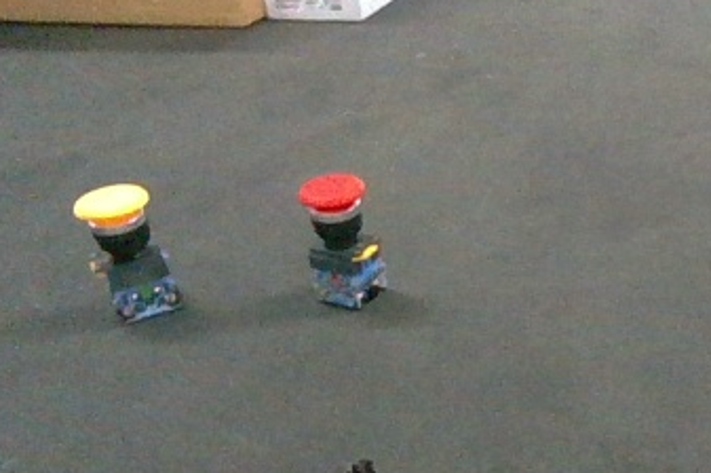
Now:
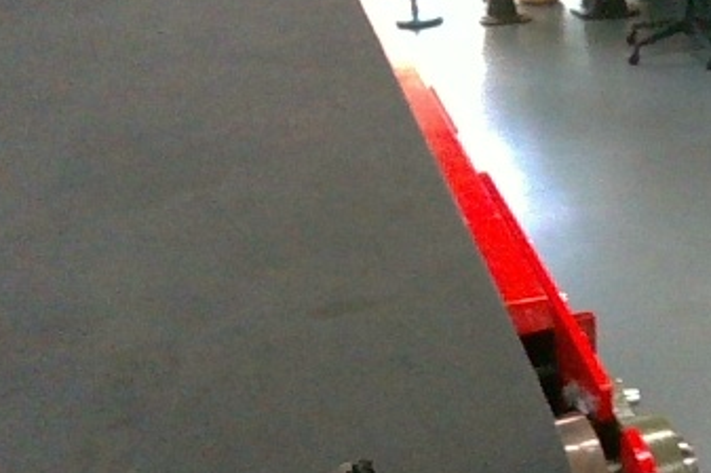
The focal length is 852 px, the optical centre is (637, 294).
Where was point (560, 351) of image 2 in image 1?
out of view
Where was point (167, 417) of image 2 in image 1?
out of view
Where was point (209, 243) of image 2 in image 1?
[686, 303]
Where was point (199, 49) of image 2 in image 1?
[641, 53]
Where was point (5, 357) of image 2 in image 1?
[495, 417]
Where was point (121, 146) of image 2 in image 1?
[578, 158]
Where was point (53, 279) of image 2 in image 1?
[532, 319]
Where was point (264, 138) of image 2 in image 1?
out of view
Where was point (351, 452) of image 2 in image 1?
out of view
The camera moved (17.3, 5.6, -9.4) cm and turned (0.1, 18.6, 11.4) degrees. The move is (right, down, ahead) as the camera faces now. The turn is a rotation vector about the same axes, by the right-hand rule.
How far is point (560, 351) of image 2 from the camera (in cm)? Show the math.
Match in image 1: out of view, so can't triangulate
Depth by eye ≈ 54.6 cm
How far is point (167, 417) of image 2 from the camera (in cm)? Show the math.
Match in image 1: out of view, so can't triangulate
Depth by eye ≈ 45.3 cm
